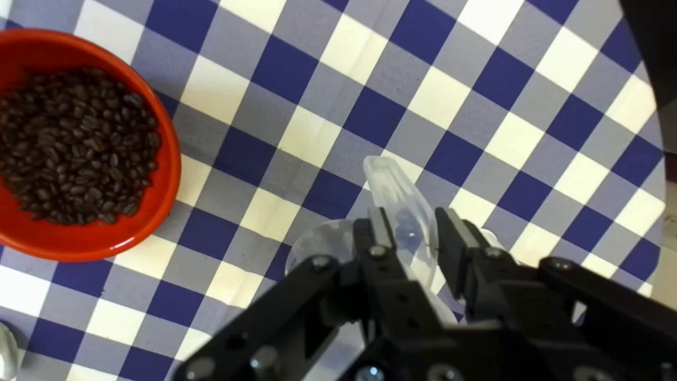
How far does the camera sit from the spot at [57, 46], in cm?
~25.6 centimeters
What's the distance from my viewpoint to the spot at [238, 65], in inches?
~12.3 inches
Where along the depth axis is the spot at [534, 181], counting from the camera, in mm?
~380 millimeters
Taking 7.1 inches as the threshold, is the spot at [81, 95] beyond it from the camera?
yep
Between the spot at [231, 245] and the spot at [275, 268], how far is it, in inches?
~1.9 inches
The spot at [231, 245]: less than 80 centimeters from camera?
yep
